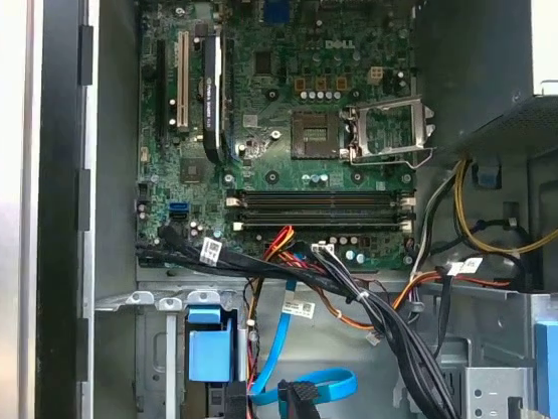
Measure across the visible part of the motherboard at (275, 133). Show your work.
Actual span ≈ 24.7 cm
Opposite edges: (140, 132), (426, 136)
Span in pixels = √((426 - 140)² + (136 - 132)²) = 286 px
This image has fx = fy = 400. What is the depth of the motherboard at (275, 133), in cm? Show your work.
Depth = focal length · actual span / span in pixels = 400 · 24.7 / 286 = 34.5 cm
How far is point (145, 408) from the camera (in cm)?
36.2
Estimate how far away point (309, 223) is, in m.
0.342
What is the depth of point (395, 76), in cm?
35.4
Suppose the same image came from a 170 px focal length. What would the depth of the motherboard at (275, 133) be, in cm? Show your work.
Depth = focal length · actual span / span in pixels = 170 · 24.7 / 286 = 14.7 cm
